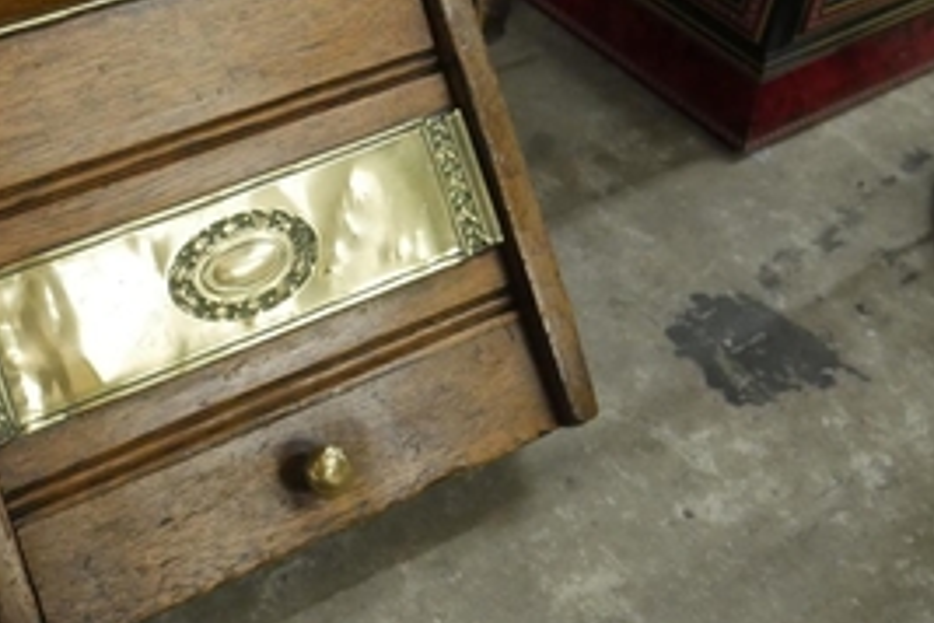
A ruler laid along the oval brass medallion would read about 7.8cm.
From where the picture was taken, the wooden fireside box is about 105.9cm away.
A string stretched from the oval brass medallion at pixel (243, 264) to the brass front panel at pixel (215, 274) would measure 1.5cm.
